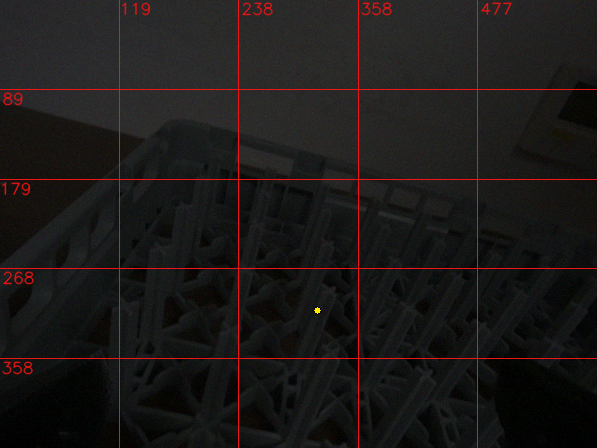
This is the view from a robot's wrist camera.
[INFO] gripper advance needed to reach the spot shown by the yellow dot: 14.0 centimeters.
